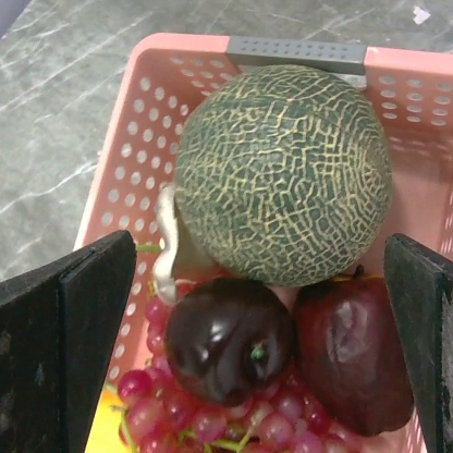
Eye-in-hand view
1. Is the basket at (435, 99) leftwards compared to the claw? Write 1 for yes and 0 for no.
0
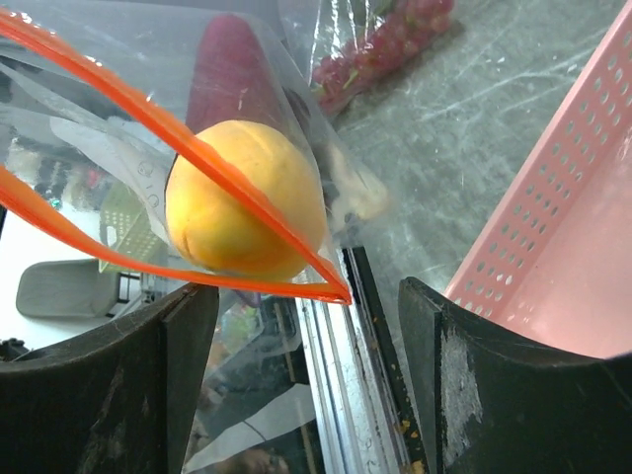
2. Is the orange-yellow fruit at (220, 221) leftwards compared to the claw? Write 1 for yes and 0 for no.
1
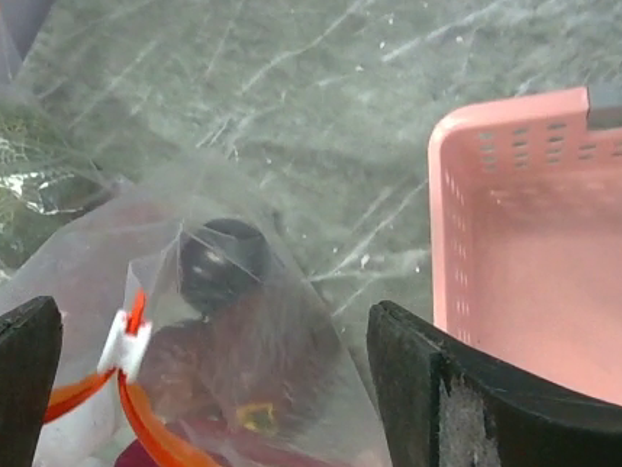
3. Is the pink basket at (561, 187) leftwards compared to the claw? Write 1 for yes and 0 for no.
0
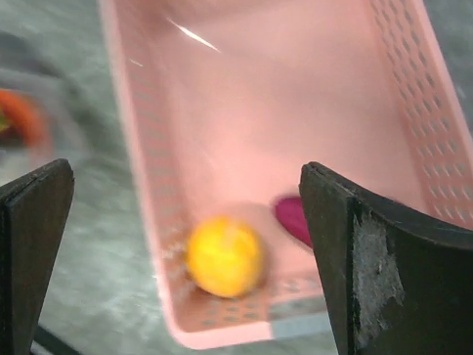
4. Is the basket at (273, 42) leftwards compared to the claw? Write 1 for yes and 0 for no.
0
